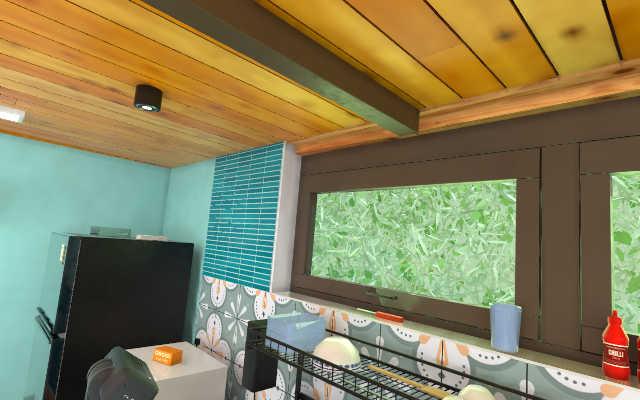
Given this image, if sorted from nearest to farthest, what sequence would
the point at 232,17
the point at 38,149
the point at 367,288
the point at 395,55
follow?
the point at 232,17
the point at 395,55
the point at 367,288
the point at 38,149

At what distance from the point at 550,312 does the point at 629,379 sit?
23.0 cm

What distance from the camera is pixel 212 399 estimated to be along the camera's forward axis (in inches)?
68.92

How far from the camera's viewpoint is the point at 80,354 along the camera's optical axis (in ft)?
6.385

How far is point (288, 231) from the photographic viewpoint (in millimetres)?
1955

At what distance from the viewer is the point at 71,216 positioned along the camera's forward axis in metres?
2.608

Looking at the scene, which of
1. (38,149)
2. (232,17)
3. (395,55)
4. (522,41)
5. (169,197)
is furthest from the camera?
(169,197)

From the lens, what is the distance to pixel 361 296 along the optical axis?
158.6 centimetres

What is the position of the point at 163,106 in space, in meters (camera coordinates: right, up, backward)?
(-0.713, 0.426, -1.618)

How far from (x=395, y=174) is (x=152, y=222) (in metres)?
2.290

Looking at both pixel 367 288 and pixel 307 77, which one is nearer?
pixel 307 77

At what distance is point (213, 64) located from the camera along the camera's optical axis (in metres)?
1.181

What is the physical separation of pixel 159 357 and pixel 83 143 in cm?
163.0

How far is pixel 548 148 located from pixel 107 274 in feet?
7.347

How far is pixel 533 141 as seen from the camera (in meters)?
1.180

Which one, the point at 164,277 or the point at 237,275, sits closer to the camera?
the point at 237,275

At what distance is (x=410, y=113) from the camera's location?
1.321 m

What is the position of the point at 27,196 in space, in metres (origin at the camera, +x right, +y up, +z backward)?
(-2.006, 0.024, -2.438)

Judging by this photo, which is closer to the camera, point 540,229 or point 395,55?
point 395,55

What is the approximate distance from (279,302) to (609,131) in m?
1.483

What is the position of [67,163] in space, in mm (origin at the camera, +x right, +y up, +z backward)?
(-1848, 267, -2601)

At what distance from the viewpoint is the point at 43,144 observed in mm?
2507

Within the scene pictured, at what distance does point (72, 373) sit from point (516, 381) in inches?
84.37
